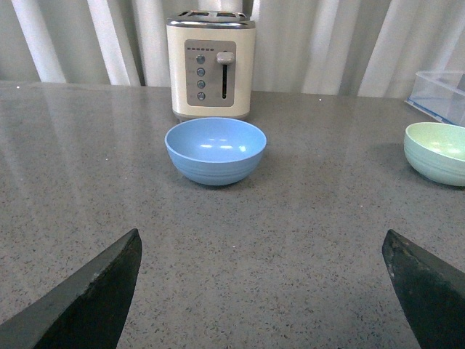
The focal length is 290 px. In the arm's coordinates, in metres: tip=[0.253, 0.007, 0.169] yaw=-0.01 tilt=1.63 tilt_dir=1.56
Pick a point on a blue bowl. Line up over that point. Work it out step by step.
Blue bowl: at (216, 150)
Going straight down, the gripper lands: below the image
Error right in the image ≈ -0.031 m
Error up in the image ≈ 0.355 m
Image right, in the arm's axes = (cos(yaw), sin(yaw)) = (cos(-0.01), sin(-0.01)) = (1.000, -0.010)
Image up, in the arm's axes = (-sin(yaw), cos(yaw)) = (0.010, 1.000)
Move = error right · image right + error up · image up = -0.031 · (1.000, -0.010) + 0.355 · (0.010, 1.000) = (-0.027, 0.355) m
New position = tip + move = (0.253, 0.007) + (-0.027, 0.355) = (0.226, 0.362) m
Length of the move = √((-0.027)² + 0.355²) = 0.356 m
Lined up before the move (within 0.02 m)? 0.356 ≥ 0.02, so no
